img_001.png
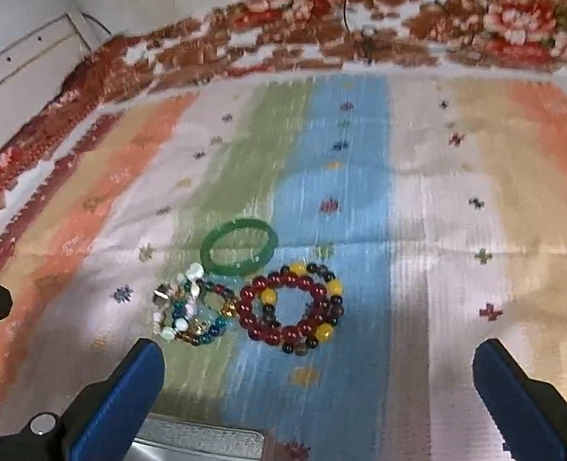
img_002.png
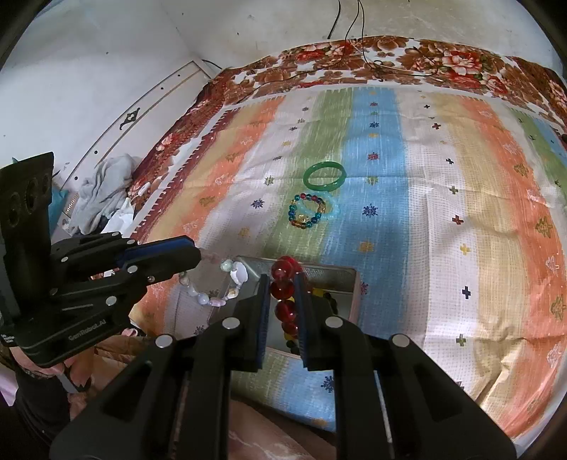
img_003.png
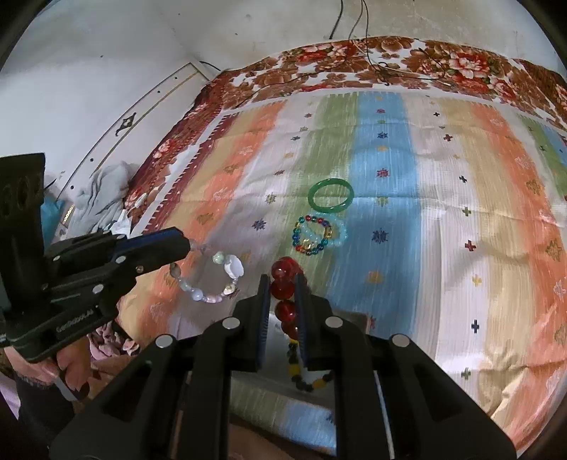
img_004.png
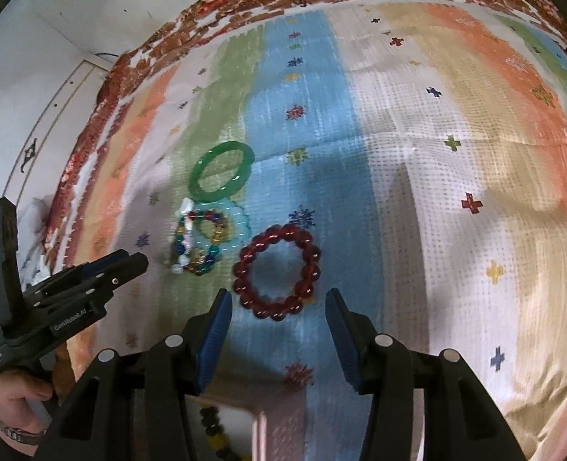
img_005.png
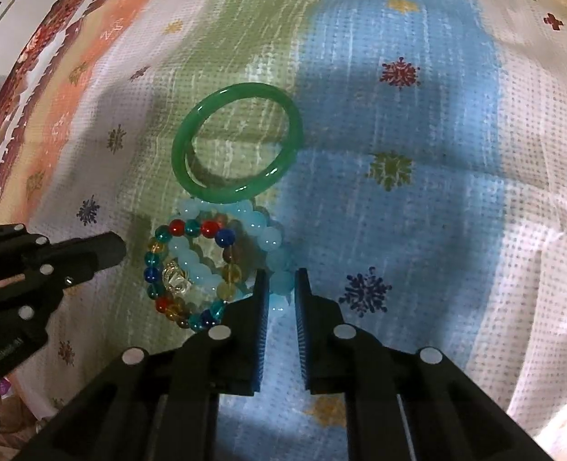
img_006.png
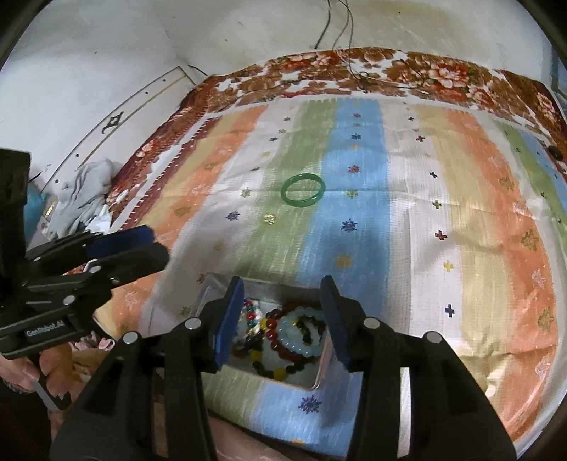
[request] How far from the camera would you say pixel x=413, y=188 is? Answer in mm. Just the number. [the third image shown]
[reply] 290
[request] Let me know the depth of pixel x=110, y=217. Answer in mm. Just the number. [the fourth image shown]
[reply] 306
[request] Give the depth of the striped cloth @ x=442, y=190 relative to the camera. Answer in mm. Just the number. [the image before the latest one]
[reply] 112
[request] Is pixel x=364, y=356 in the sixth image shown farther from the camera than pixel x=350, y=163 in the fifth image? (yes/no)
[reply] No.
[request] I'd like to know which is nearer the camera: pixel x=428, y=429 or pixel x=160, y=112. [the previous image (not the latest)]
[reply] pixel x=428, y=429
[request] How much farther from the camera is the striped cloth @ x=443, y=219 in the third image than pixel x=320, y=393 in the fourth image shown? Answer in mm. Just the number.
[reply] 113
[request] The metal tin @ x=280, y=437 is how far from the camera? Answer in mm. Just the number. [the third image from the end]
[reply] 90
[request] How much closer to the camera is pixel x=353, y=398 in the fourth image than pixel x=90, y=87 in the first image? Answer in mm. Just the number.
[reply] 785
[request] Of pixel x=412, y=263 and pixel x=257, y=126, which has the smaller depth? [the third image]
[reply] pixel x=412, y=263
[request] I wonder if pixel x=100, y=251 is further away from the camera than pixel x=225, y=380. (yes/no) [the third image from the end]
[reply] Yes.
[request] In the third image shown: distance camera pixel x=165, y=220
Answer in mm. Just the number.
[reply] 476
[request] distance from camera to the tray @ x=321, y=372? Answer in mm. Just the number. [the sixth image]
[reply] 142
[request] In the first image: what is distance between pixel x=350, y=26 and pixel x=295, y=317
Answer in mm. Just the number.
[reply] 738
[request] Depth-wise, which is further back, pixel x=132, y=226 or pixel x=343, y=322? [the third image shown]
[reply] pixel x=132, y=226
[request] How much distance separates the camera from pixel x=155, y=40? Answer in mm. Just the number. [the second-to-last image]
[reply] 187
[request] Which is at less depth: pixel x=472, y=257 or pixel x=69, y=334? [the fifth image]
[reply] pixel x=472, y=257
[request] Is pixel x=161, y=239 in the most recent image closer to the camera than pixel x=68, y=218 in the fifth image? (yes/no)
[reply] No.
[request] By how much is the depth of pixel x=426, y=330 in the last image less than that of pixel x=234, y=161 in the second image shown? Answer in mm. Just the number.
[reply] 314
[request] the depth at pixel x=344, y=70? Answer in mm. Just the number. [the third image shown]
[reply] 608
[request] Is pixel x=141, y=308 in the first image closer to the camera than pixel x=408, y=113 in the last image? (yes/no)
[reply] Yes.
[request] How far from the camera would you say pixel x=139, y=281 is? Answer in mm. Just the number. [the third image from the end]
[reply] 231
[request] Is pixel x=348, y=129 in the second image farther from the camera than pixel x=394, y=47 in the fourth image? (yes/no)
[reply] Yes.
